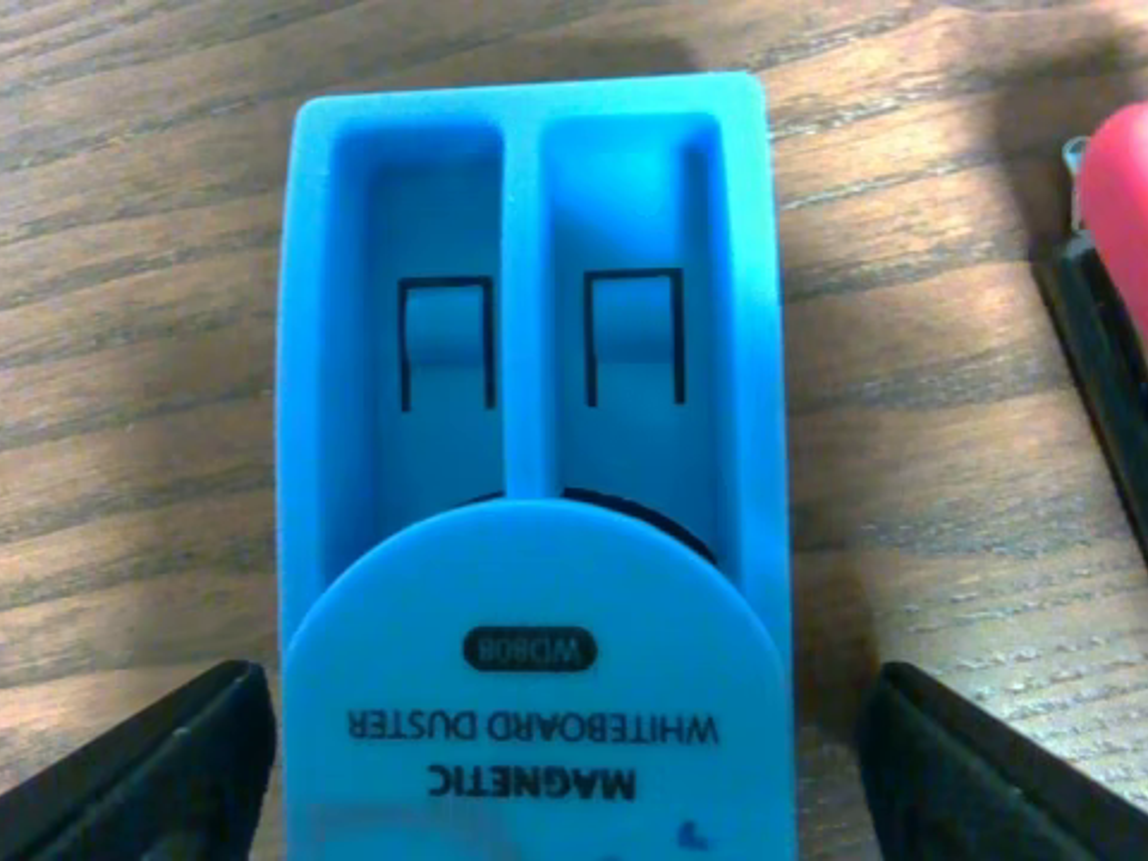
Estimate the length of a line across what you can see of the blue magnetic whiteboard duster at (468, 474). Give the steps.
Real size ≈ 5.1 cm
Edge pixels: (279, 479), (786, 466)
Size in pixels = √((786 − 279)² + (479 − 466)²) = 507 px
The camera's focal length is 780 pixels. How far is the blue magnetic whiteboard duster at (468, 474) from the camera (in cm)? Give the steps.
Depth = focal length × real size ÷ size in pixels = 780 × 5.1 ÷ 507 = 7.8 cm
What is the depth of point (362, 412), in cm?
8.5
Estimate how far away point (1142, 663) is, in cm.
9.4
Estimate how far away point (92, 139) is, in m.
0.110
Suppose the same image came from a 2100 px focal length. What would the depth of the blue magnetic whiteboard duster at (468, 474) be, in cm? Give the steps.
Depth = focal length × real size ÷ size in pixels = 2100 × 5.1 ÷ 507 = 21.1 cm
